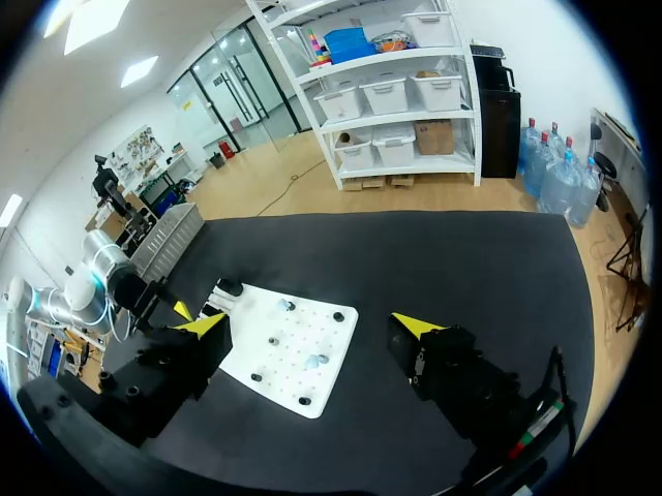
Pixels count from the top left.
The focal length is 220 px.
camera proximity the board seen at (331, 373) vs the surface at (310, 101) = board seen at (331, 373)
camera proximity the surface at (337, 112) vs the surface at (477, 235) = surface at (477, 235)
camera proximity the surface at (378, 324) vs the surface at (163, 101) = surface at (378, 324)
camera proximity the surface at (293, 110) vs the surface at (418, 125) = surface at (418, 125)
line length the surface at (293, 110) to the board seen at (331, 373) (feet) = 12.4
